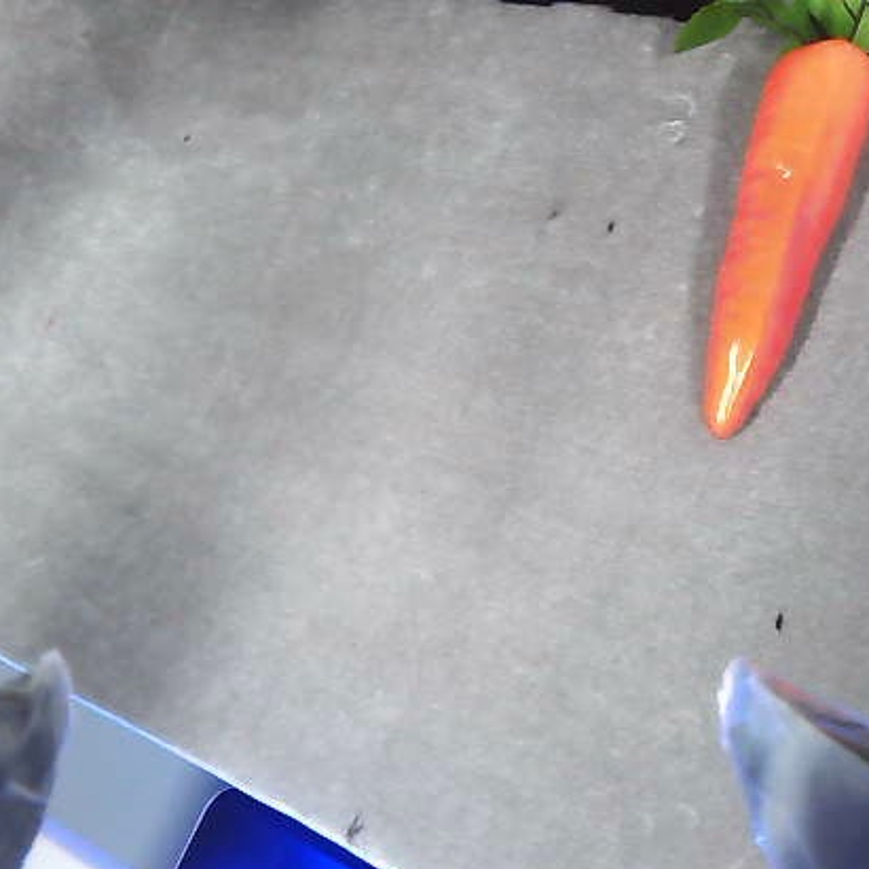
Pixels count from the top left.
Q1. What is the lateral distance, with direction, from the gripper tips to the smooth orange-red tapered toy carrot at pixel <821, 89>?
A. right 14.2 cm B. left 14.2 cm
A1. A

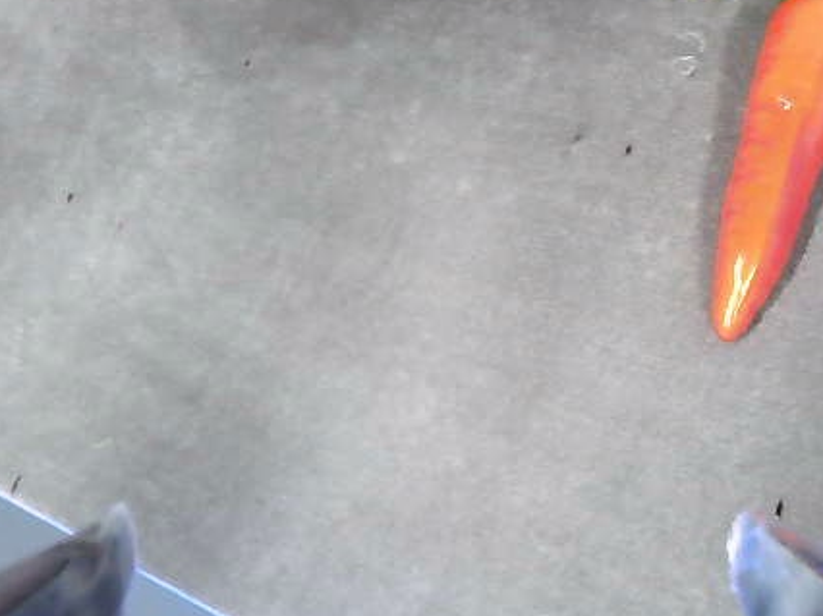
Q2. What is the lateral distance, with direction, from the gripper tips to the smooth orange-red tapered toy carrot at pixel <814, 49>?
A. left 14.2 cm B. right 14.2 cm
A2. B

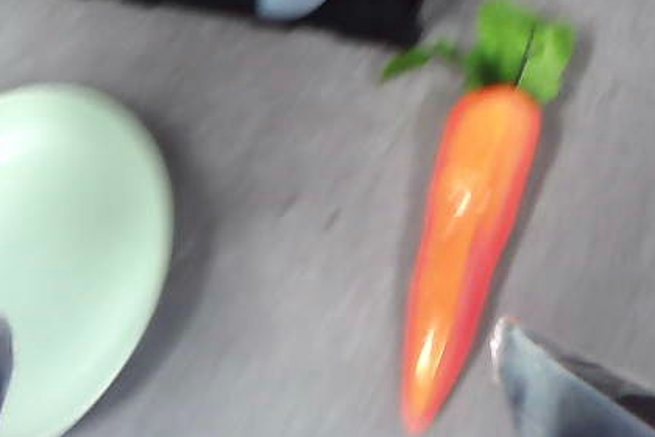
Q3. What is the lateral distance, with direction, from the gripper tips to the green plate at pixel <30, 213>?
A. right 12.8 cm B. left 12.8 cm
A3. B

